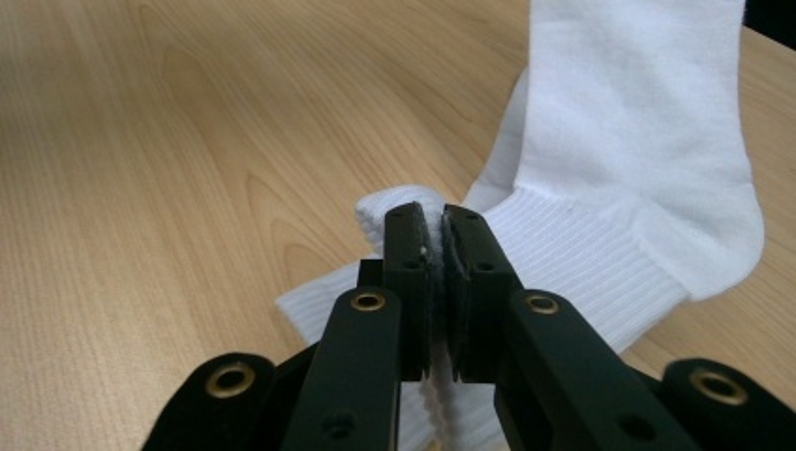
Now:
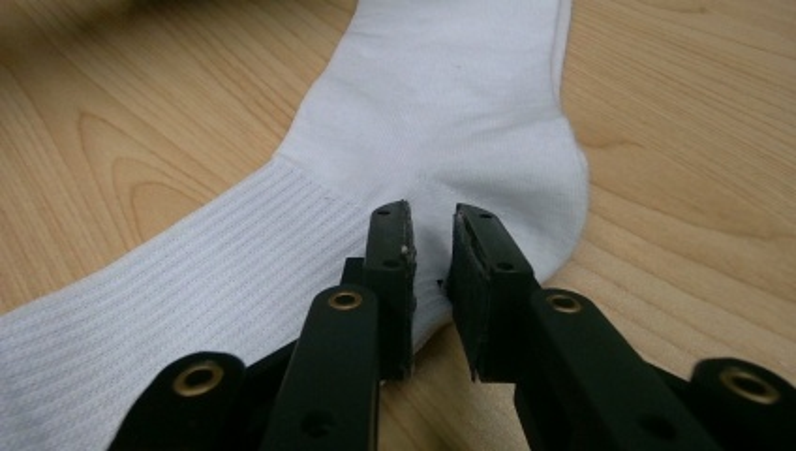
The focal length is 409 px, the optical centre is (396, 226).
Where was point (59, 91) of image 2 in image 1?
[232, 152]
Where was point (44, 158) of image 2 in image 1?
[221, 206]
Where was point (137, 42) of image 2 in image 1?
[292, 123]
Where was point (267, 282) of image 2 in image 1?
hidden
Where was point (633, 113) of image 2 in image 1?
hidden
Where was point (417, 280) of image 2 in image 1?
hidden
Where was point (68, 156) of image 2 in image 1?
[238, 209]
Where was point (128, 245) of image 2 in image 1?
[282, 292]
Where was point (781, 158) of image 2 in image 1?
[773, 333]
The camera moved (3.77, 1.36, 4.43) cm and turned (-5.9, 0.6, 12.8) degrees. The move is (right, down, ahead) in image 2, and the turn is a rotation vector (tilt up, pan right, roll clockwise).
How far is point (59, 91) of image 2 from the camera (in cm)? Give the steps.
Same point in image 1: (232, 152)
Lens distortion: small
Corrected for the turn = (232, 152) rotated by (5.9, -0.6, -12.8) degrees = (206, 148)
Shift in x = 206 - 59 = 147 px
Pixels from centre = 206 - 396 = -190 px
Depth = (focal length × move right - pixels from centre × move ahead) / shift = (409 × 3.77 - (-190) × 4.43) / 147 = (1541.93 - (-841.7)) / 147 = 2383.63 / 147 = 16.2 cm
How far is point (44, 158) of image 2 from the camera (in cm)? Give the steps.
Same point in image 1: (221, 206)
Lens distortion: small
Corrected for the turn = (221, 206) rotated by (5.9, -0.6, -12.8) degrees = (210, 204)
Shift in x = 210 - 44 = 166 px
Pixels from centre = 210 - 396 = -186 px
Depth = (focal length × move right - pixels from centre × move ahead) / shift = (409 × 3.77 - (-186) × 4.43) / 166 = (1541.93 - (-823.98)) / 166 = 2365.91 / 166 = 14.3 cm
